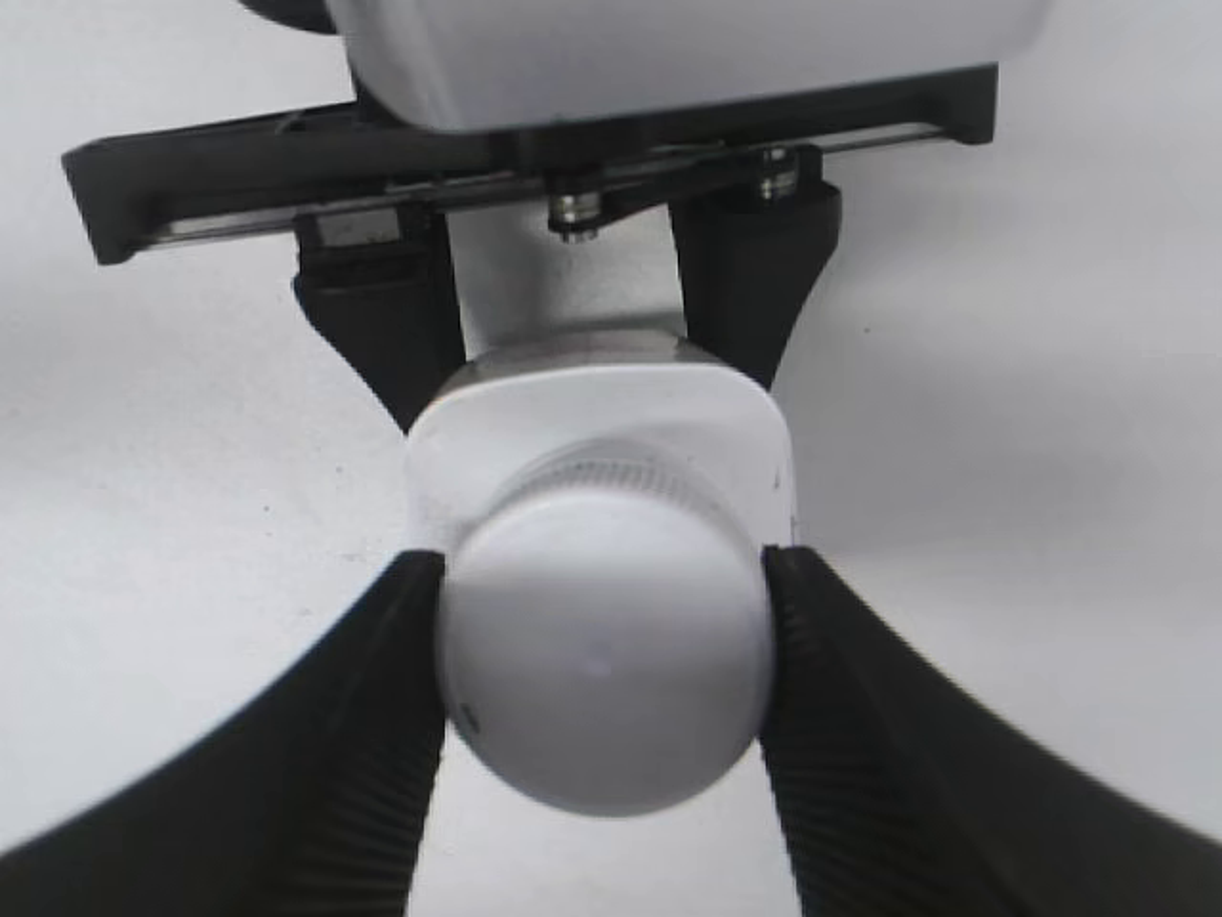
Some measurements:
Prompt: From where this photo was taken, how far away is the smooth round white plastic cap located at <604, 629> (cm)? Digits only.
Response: 10.3

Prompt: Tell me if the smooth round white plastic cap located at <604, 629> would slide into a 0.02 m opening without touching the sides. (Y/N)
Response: N

